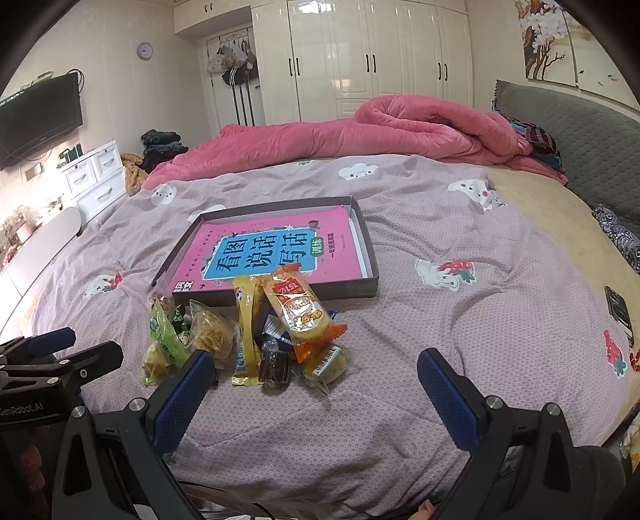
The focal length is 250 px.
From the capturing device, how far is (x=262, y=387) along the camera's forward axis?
0.682ft

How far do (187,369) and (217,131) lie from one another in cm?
376.0

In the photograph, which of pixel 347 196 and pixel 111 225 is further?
pixel 111 225

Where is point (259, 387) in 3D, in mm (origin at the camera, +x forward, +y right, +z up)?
(208, -54, -99)

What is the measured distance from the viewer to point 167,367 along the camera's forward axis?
0.690ft

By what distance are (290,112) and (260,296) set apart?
2685 millimetres

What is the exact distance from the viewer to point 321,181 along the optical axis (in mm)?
532

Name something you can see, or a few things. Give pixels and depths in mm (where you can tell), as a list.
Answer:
- clock (144,50)
- orange packet (298,308): 213 mm
- yellow bar (246,320): 225 mm
- pink quilt (360,136): 730 mm
- dark brown square (274,366): 200 mm
- television (40,116)

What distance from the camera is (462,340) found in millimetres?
218

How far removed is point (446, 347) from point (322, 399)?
126mm

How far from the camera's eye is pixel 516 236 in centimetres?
32.3

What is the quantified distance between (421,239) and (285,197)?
293mm

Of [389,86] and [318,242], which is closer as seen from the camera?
[318,242]

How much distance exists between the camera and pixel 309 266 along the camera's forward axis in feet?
1.080

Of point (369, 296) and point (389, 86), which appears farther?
point (389, 86)

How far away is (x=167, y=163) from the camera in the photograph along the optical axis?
0.856 m

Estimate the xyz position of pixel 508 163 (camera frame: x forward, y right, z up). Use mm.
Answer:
(815, 920, 560)

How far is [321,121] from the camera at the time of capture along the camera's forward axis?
7.410ft
